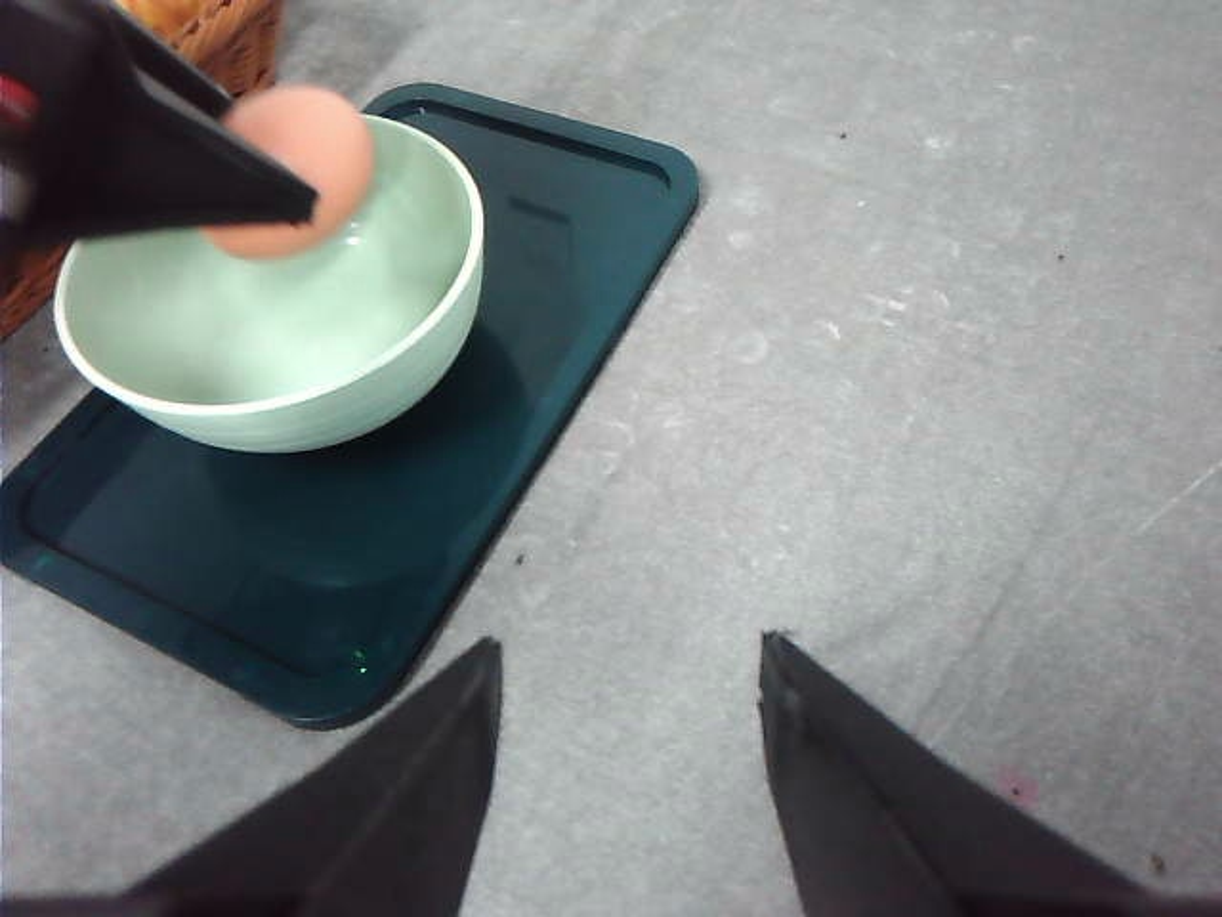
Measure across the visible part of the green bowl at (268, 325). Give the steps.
Real size ≈ 12.1 cm
Edges: (104, 391), (484, 221)
Apparent size = √((484 − 104)² + (391 − 221)²) = 416 px
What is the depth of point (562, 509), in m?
0.291
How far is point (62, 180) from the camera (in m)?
0.199
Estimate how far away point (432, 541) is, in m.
0.281
